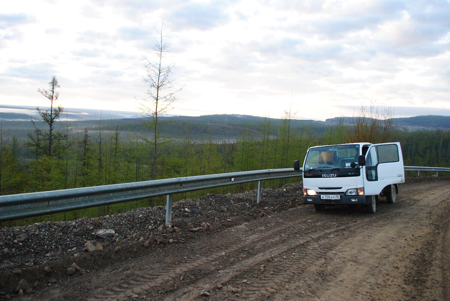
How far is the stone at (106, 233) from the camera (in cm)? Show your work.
Opposite edges: (95, 233), (115, 233)
Real span ≈ 34.7 cm
Span in pixels = 115 − 95 = 20 px
Focal length ≈ 270 px
Depth = focal length × real span / span in pixels = 270 × 34.7 / 20 = 468.4 cm
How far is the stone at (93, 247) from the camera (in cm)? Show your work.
Opposite edges: (84, 248), (102, 246)
Real span ≈ 27.4 cm
Span in pixels = √((102 − 84)² + (248 − 246)²) = 18 px
Depth = focal length × real span / span in pixels = 270 × 27.4 / 18 = 411.0 cm
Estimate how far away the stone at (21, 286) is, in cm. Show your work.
Opposite edges: (16, 287), (29, 287)
Real span ≈ 14.9 cm
Span in pixels = 29 − 16 = 13 px
Depth = focal length × real span / span in pixels = 270 × 14.9 / 13 = 309.5 cm
